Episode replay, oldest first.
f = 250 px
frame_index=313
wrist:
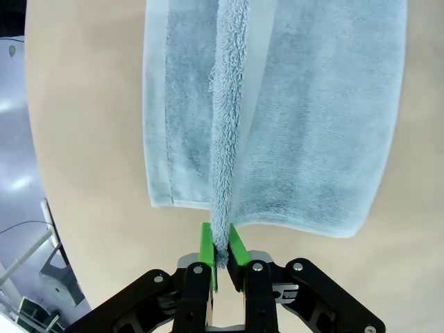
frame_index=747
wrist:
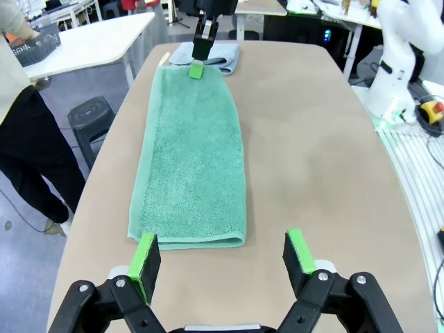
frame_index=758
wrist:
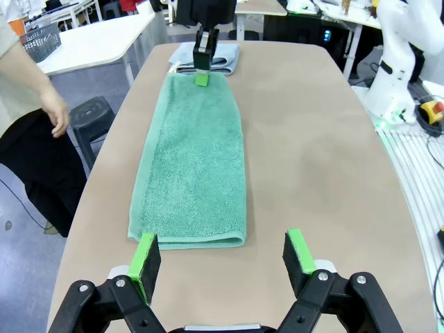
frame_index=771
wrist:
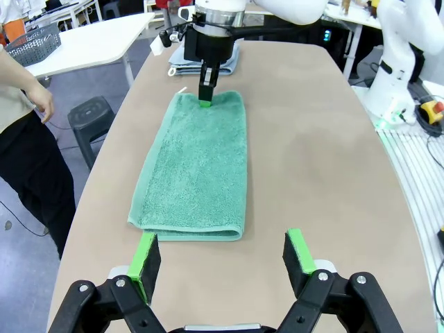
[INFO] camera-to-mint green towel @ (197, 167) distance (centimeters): 43.3
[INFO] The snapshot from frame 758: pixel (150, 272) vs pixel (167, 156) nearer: pixel (150, 272)
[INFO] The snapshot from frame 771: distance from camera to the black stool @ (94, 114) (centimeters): 131.2
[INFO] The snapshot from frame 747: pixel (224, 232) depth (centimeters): 35.8
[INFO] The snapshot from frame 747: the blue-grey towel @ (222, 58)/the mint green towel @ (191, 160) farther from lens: blue-grey towel
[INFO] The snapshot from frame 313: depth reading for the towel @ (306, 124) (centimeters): 15.6
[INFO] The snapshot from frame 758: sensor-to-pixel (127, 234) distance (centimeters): 36.1
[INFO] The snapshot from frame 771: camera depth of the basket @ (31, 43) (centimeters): 88.0
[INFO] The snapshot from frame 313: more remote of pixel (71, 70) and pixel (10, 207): pixel (10, 207)
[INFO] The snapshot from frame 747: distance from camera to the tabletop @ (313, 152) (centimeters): 45.4
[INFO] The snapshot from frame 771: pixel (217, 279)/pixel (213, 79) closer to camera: pixel (217, 279)
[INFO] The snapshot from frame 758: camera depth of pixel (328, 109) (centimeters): 53.9
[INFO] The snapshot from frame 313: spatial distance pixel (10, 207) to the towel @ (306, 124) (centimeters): 248.2
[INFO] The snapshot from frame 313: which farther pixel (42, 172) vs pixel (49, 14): pixel (42, 172)
